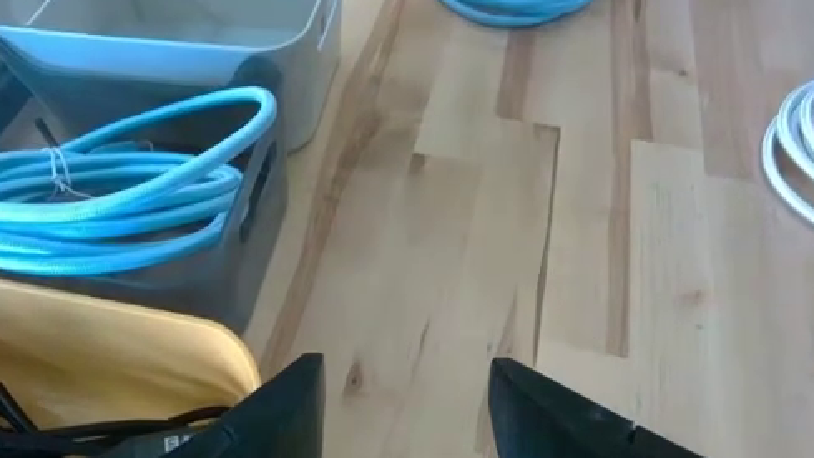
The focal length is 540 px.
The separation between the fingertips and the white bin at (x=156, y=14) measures 42 centimeters.
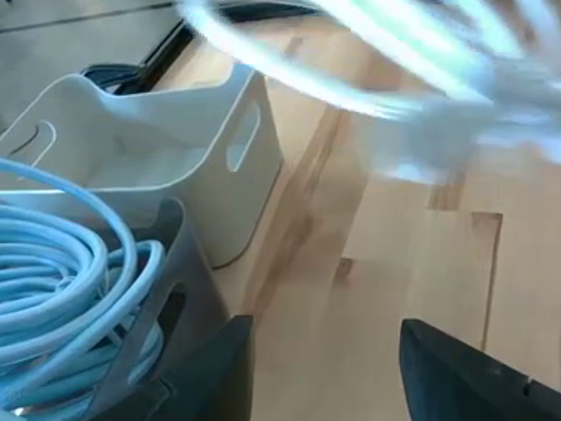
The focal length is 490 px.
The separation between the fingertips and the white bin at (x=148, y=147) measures 37 centimeters.
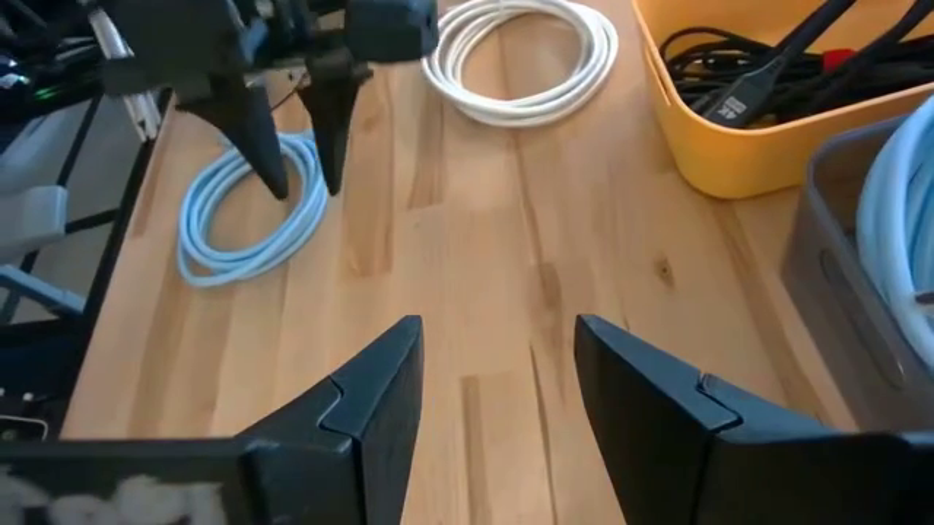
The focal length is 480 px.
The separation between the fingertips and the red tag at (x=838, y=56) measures 30 centimeters.
